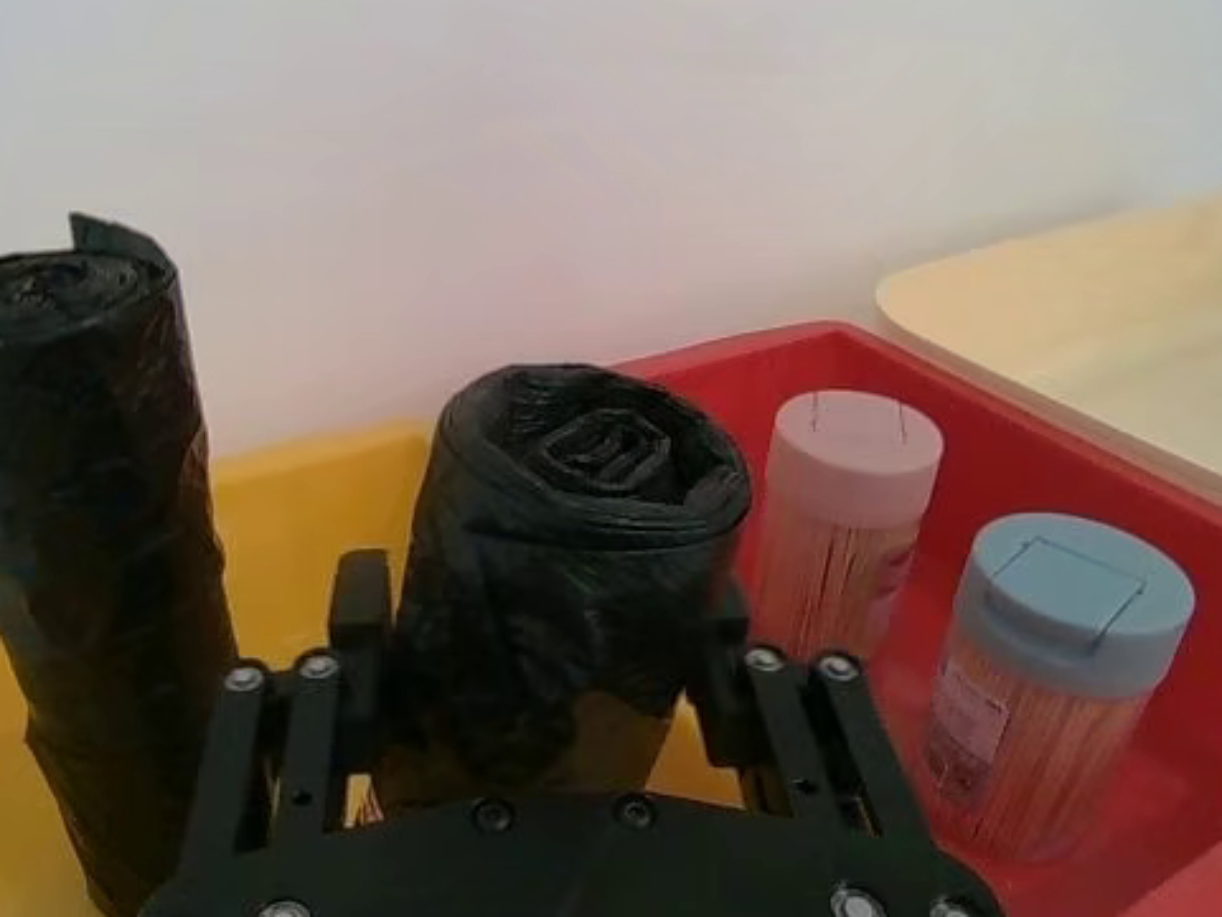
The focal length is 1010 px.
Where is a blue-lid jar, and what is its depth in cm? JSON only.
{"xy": [1058, 674], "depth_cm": 23.3}
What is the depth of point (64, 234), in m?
0.33
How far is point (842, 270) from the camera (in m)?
0.51
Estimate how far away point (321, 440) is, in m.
0.33
